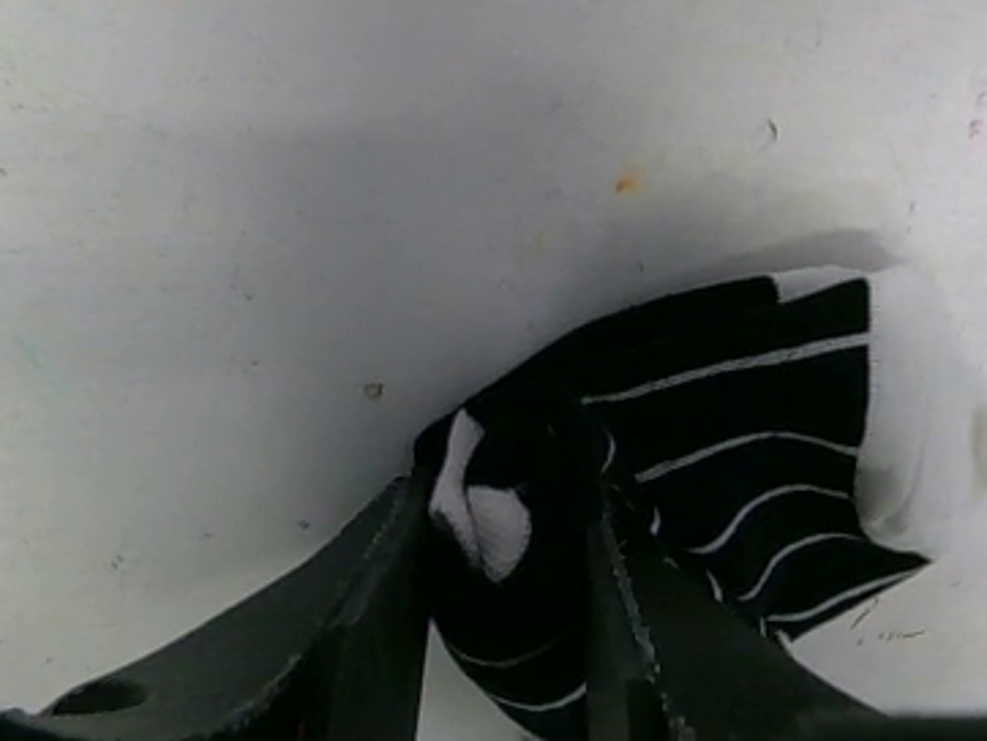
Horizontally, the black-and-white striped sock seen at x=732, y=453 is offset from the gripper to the right.
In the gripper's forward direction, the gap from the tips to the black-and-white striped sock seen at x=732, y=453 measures 1 cm.
